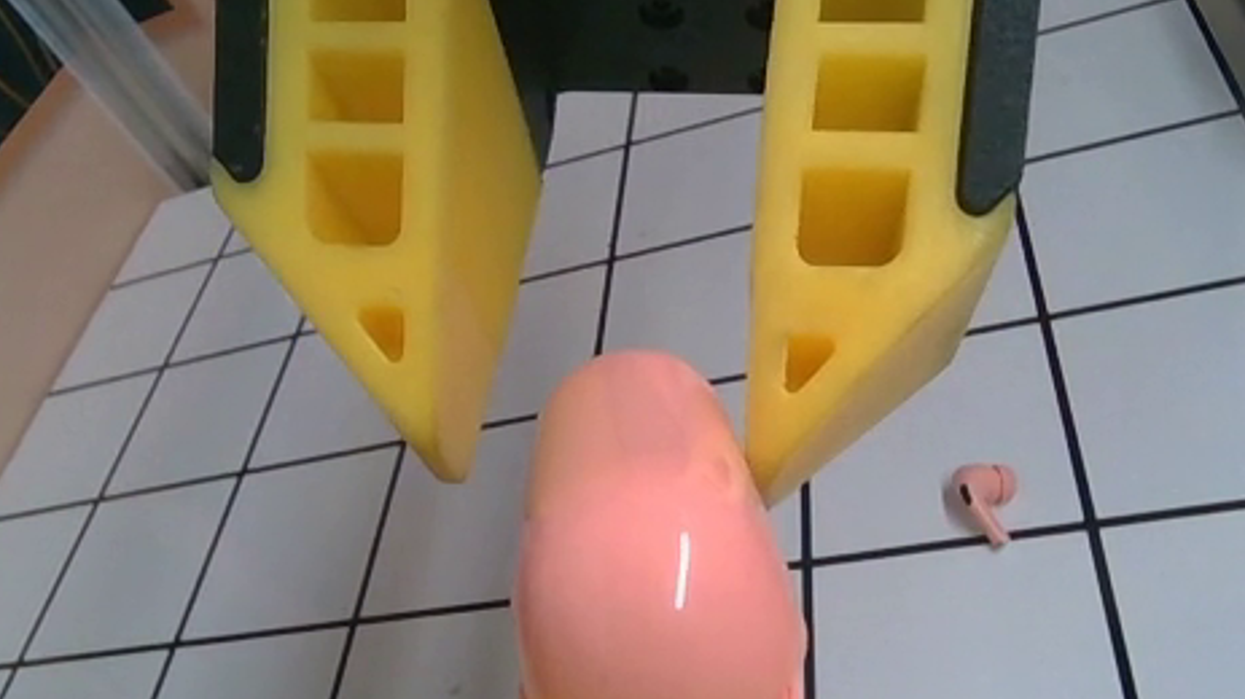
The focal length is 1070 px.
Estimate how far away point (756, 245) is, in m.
0.105
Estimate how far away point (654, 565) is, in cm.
7.2
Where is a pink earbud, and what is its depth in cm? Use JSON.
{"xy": [985, 490], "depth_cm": 37.8}
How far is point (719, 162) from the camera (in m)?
0.578
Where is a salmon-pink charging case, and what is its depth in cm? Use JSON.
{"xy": [662, 641], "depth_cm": 7.1}
